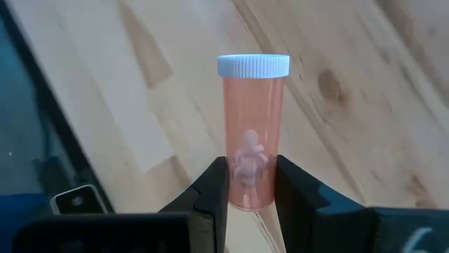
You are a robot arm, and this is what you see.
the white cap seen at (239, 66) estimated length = 27 mm.
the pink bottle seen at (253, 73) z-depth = 79 mm.
